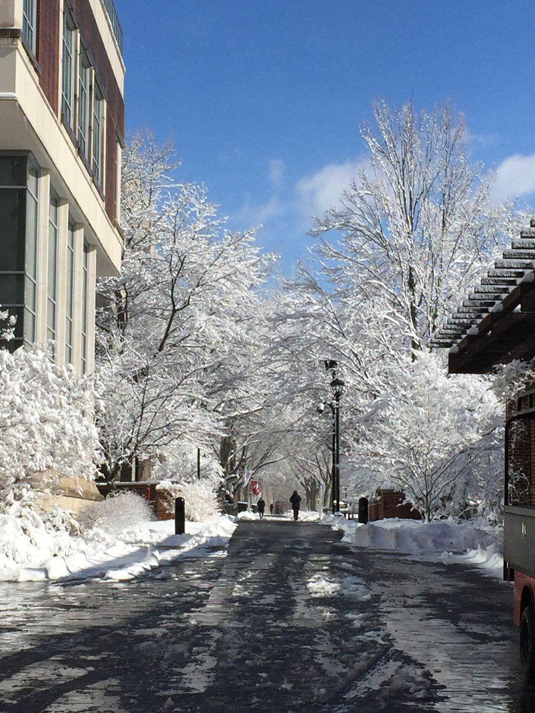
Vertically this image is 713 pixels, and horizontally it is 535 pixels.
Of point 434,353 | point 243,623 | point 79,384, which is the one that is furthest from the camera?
point 434,353

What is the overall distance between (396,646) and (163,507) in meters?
29.9

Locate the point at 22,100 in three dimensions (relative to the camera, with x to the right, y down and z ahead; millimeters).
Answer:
(-5383, -5623, 23375)

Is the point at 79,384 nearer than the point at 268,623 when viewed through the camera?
No

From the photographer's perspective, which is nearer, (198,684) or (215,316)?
(198,684)

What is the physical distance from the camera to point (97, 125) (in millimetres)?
35688

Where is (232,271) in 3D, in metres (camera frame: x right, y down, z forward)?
(-1.41, -3.46, 43.34)

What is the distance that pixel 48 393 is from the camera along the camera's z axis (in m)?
21.4

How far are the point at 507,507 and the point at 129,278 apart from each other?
114ft

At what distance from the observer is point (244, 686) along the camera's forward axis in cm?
780

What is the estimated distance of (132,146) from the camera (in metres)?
49.4

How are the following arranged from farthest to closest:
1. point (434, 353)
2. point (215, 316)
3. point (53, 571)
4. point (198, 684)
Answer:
point (215, 316) → point (434, 353) → point (53, 571) → point (198, 684)

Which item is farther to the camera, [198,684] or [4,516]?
[4,516]

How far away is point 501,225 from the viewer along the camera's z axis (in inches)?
1671

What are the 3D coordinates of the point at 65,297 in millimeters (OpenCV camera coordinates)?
(-5621, -1651, 29625)

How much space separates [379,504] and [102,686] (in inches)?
1386

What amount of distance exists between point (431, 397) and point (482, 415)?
5.51ft

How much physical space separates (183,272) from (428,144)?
10823 millimetres

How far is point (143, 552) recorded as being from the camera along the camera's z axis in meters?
22.8

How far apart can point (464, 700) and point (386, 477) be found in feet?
85.6

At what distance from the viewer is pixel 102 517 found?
25156mm

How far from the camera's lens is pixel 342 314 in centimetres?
4131

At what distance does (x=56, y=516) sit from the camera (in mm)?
21312
